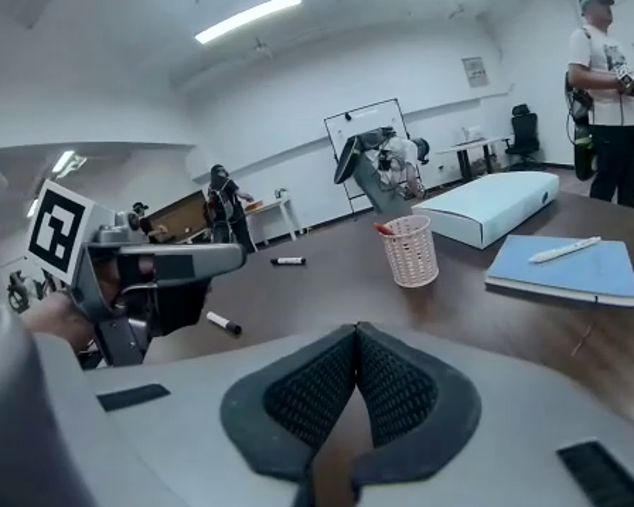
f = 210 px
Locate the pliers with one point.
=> not found
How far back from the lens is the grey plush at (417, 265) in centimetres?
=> not in the image
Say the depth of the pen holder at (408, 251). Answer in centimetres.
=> 30.8
